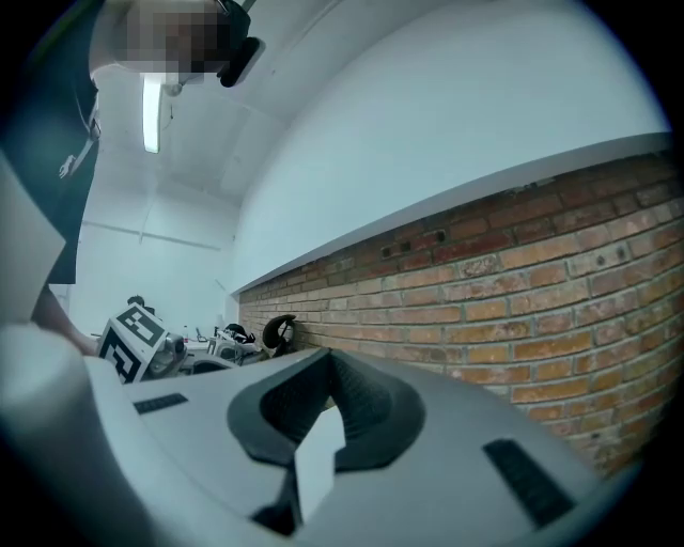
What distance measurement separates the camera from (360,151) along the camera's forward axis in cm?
51.7

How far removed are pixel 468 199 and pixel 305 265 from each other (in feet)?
2.602

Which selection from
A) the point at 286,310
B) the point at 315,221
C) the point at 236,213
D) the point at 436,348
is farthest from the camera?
the point at 236,213

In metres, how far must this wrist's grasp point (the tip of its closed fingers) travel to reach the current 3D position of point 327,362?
0.010

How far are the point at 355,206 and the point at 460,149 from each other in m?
0.337

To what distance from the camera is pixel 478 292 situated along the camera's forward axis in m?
0.337

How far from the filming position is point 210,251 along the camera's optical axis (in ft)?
6.445

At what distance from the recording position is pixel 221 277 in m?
2.014

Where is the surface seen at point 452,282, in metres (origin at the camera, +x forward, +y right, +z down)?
(0.389, 0.311, 0.029)

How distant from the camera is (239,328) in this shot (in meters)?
1.099

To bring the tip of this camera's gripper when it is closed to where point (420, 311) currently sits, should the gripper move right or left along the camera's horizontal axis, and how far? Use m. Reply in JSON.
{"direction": "right", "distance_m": 0.248}

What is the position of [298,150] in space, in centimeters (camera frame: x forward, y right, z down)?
(95.8, -28.1, -85.4)

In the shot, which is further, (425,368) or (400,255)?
(400,255)

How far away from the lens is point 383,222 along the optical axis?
0.456 meters

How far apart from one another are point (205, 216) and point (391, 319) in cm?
285.9

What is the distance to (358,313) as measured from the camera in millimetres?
601

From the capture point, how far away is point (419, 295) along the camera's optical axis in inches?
17.79

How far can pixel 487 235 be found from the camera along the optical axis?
331 mm

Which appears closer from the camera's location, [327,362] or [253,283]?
[327,362]

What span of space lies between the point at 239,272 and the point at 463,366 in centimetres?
187.1

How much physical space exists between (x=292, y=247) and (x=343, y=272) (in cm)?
28.8

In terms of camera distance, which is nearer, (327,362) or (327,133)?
(327,362)

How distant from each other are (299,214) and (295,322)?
598 mm

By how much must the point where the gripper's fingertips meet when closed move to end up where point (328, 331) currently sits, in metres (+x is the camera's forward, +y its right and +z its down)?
(0.593, -0.039, 0.216)

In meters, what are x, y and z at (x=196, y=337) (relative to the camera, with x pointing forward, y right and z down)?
(1.582, -1.824, 0.834)

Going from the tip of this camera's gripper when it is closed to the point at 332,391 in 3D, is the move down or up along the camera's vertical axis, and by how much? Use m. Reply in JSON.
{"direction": "down", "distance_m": 0.030}

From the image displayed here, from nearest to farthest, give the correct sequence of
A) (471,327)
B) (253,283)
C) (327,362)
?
(327,362) < (471,327) < (253,283)
